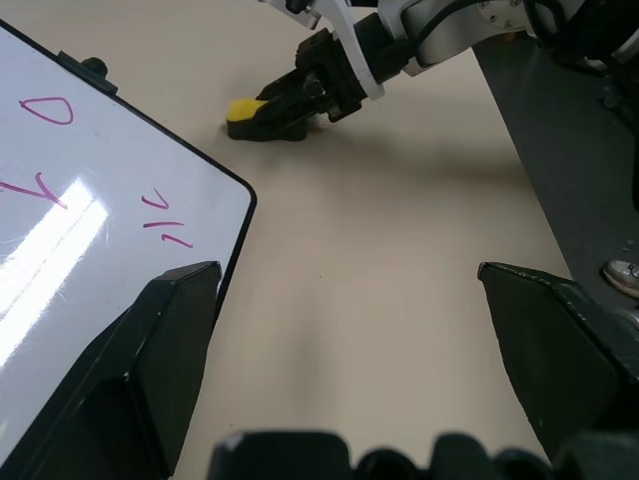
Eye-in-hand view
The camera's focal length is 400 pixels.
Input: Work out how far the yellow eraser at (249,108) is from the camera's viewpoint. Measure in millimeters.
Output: It's about 315 millimeters away.
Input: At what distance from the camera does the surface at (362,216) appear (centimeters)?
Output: Depth: 26.8 centimeters.
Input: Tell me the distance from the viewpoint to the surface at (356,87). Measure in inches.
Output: Close to 11.4 inches.
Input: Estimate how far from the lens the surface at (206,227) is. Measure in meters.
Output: Depth: 0.223 meters.
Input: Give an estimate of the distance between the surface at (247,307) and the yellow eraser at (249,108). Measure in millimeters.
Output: About 176 millimeters apart.
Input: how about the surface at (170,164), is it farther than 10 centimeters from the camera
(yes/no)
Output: yes
